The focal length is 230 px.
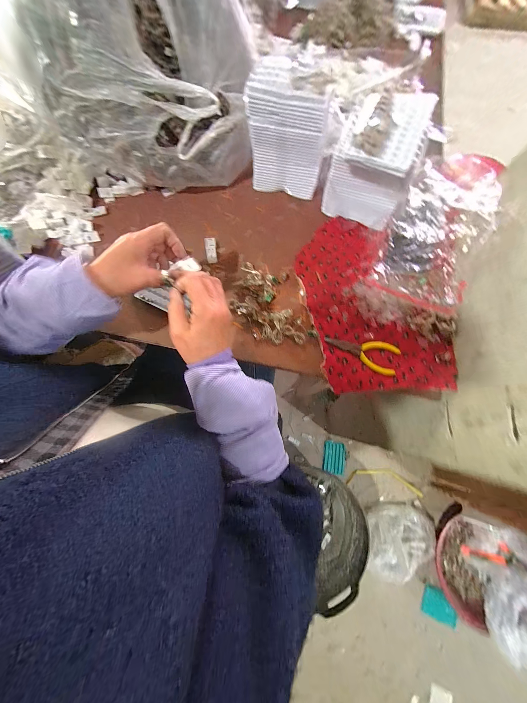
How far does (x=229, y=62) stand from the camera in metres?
0.372

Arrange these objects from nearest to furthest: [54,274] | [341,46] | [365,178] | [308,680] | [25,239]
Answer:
[54,274] → [365,178] → [25,239] → [341,46] → [308,680]

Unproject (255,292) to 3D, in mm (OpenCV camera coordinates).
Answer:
(-15, -109, 420)

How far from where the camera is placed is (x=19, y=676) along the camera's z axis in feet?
0.513

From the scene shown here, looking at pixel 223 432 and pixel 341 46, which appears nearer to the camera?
pixel 223 432

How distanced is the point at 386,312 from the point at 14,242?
0.745 meters

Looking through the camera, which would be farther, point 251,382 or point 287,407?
point 287,407

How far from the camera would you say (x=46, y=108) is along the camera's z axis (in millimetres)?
373

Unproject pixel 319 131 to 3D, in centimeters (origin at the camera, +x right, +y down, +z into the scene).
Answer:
(9.2, -36.3, 37.6)

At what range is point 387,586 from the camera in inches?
37.37

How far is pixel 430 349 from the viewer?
384mm

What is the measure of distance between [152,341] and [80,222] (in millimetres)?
311

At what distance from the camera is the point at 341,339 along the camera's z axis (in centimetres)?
39.7

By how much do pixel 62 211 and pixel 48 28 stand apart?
0.251 metres

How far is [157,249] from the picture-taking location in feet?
1.089

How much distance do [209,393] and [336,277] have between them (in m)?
0.315

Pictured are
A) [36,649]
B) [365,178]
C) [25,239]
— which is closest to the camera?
[36,649]

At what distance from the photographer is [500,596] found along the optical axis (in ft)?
2.431

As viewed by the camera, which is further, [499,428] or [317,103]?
[317,103]

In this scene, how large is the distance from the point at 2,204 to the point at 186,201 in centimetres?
36.0

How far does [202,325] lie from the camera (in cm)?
27.9

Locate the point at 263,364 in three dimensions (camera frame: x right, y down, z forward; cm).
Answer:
(-0.1, 2.2, 39.5)

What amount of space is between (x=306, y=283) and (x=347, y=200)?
0.176 metres
